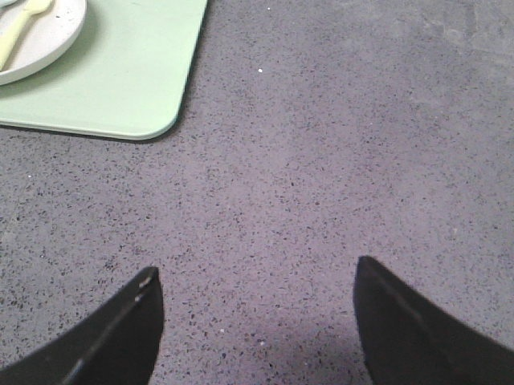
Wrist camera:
Would you say the plate at (x=54, y=30) is left or right of the gripper?
A: right B: left
=> B
Am I supposed to move up or down in my camera frame to point at the plate at (x=54, y=30)?
A: down B: up
=> B
How far must the jaws travel forward to reach the level of the plate at (x=54, y=30)?
A: 22.9 cm B: 34.9 cm
=> B
